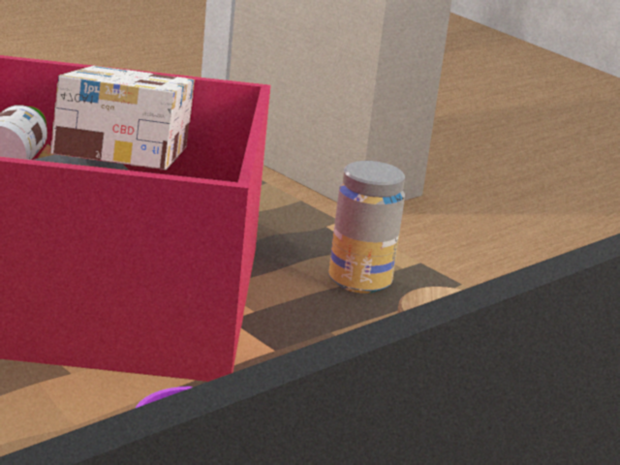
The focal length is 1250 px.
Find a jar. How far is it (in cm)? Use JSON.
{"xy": [367, 227], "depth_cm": 113.6}
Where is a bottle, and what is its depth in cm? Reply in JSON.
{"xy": [21, 132], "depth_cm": 103.9}
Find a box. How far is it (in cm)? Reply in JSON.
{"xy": [122, 116], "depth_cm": 99.3}
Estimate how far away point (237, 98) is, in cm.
116.4
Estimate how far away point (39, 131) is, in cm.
108.0
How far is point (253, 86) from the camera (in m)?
1.159
